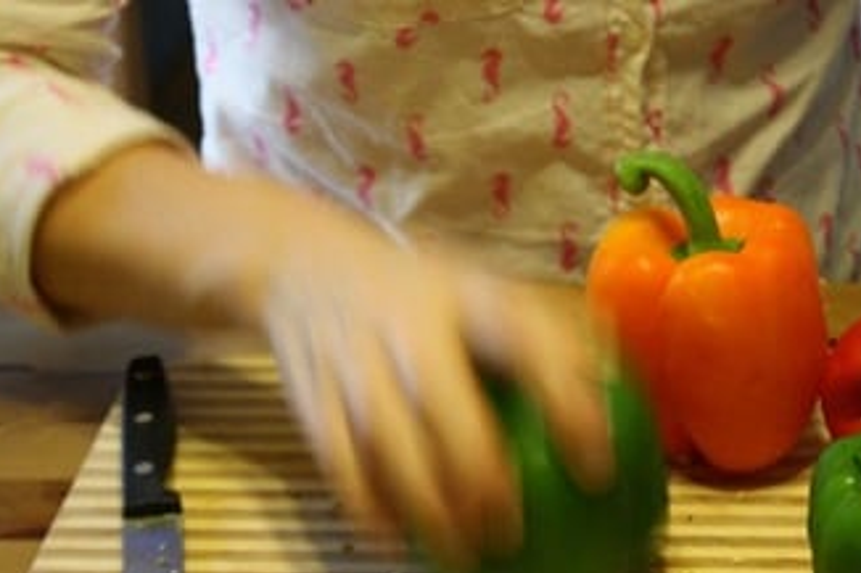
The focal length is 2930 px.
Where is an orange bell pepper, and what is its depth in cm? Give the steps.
Location: (714, 315)
Edge pixels: (651, 151), (769, 463)
Apparent size = √((769 − 651)² + (463 − 151)²) = 334 px
Real size ≈ 13.3 cm
Distance = focal length × real size / apparent size = 2930 × 13.3 / 334 = 116.7 cm
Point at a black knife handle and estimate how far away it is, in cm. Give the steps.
Location: (149, 439)
Edge pixels: (146, 355), (149, 516)
Apparent size = √((149 − 146)² + (516 − 355)²) = 161 px
Real size ≈ 6.6 cm
Distance = focal length × real size / apparent size = 2930 × 6.6 / 161 = 120.1 cm
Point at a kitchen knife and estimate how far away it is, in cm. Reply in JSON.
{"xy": [149, 529], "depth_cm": 114.3}
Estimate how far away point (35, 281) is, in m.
1.148
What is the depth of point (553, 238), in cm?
131.5
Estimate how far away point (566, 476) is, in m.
1.047
